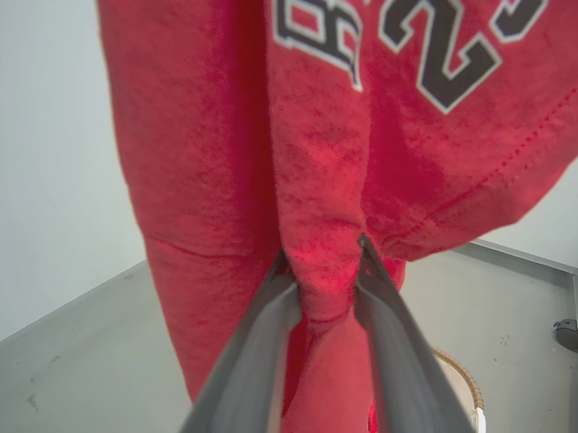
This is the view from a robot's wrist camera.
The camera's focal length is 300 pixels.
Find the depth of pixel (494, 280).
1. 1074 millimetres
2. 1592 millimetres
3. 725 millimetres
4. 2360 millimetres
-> 3
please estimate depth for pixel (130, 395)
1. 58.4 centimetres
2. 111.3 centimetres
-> 1
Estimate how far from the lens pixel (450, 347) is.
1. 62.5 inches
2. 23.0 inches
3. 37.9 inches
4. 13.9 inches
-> 2
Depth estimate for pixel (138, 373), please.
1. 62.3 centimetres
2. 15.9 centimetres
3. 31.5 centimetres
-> 1
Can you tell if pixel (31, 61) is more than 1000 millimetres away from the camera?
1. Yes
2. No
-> 2
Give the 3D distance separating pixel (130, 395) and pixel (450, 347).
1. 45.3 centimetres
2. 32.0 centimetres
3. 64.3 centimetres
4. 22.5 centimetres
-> 3
